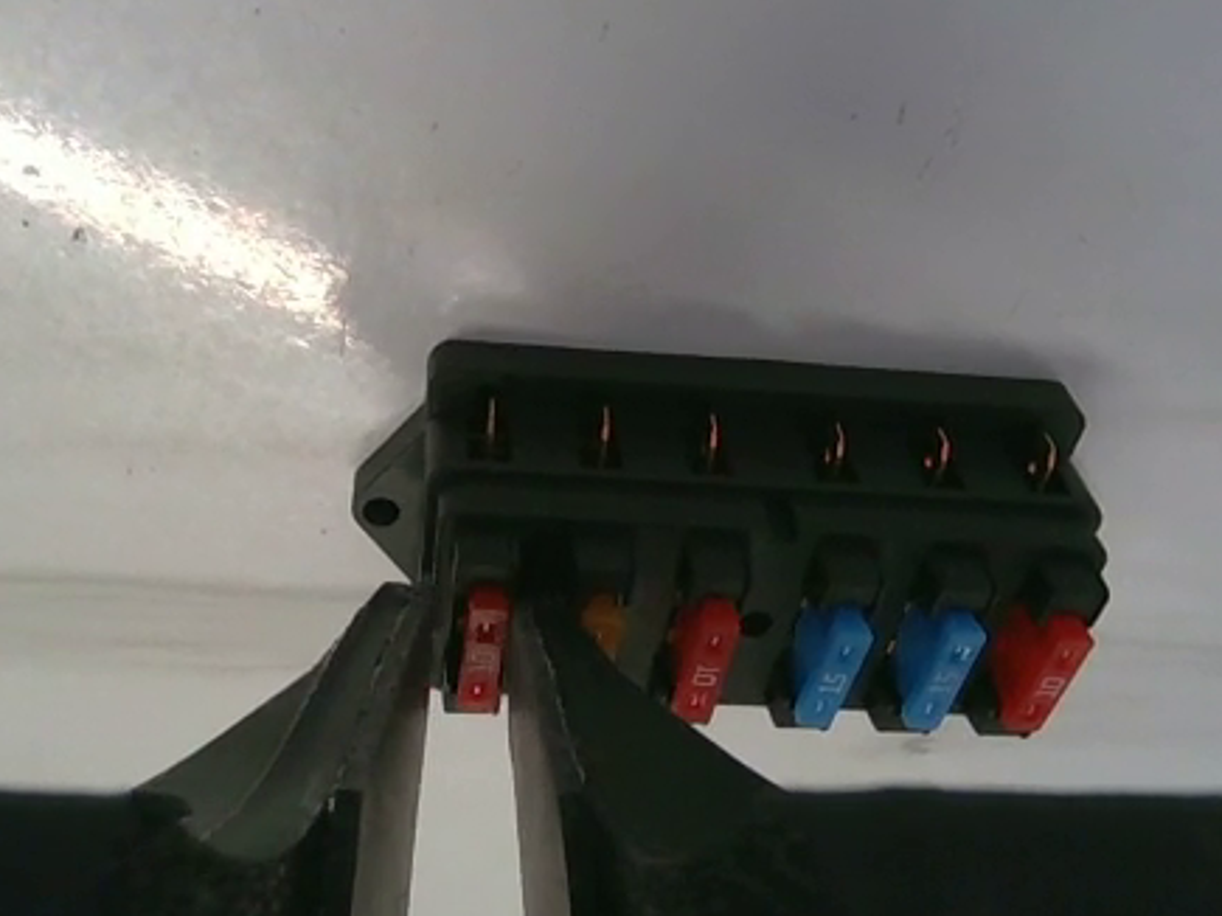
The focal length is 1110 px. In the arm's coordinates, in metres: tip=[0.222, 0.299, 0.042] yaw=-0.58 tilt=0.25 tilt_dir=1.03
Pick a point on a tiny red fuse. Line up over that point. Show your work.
Tiny red fuse: at (490, 608)
Going straight down, the gripper lands at: (446, 610)
Gap right in the picture ≈ 0.006 m
Gap up in the picture ≈ 0.007 m
Picture right, in the arm's axes = (cos(yaw), sin(yaw)) = (cos(-0.58), sin(-0.58)) = (0.836, -0.548)
Picture up, in the arm's axes = (-sin(yaw), cos(yaw)) = (0.548, 0.836)
Move = gap right * picture right + gap up * picture up = 0.006 * (0.836, -0.548) + 0.007 * (0.548, 0.836) = (0.009, 0.003) m
New position = tip + move = (0.222, 0.299) + (0.009, 0.003) = (0.231, 0.302) m
Length of the move = sqrt(0.009^2 + 0.003^2) = 0.009 m
Lined up to begin with (within 0.02 m)? 0.009 < 0.02, so yes
